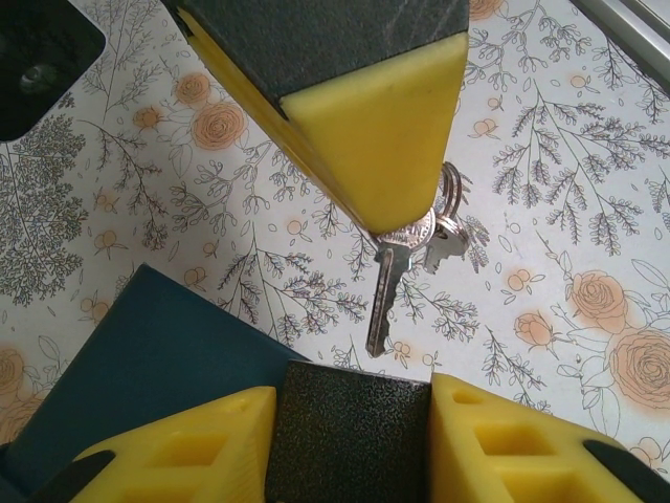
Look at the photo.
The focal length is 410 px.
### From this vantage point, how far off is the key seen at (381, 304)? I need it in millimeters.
Approximately 96 mm.

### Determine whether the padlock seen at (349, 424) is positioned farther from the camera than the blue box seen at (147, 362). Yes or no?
No

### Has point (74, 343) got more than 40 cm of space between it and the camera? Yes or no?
No

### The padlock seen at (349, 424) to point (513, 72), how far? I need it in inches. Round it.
It comes to 10 in.

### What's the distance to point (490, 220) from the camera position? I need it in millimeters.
It's roughly 235 mm from the lens.

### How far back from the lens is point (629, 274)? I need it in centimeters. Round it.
It's roughly 22 cm from the lens.

